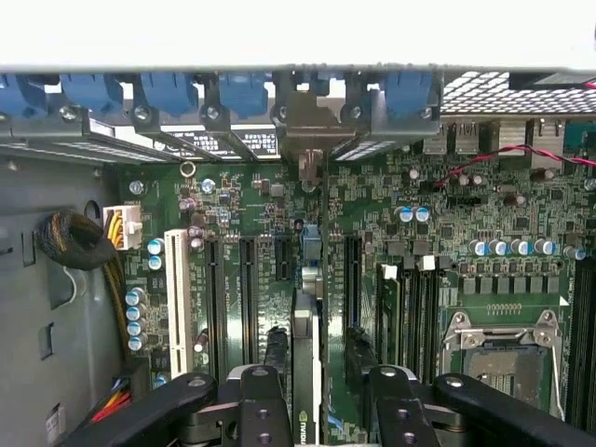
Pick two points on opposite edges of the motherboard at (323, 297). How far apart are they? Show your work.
Real size ≈ 27.2 cm
Opposite edges: (127, 314), (575, 276)
Size in pixels = √((575 - 127)² + (314 - 276)²) = 450 px
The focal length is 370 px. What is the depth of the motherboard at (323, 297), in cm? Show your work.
Distance from the camera = focal length × real size / size in pixels = 370 × 27.2 / 450 = 22.4 cm
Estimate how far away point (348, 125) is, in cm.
10.7
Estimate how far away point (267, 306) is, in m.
0.221
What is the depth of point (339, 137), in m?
0.115
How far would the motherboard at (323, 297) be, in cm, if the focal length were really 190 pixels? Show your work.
Distance from the camera = focal length × real size / size in pixels = 190 × 27.2 / 450 = 11.5 cm
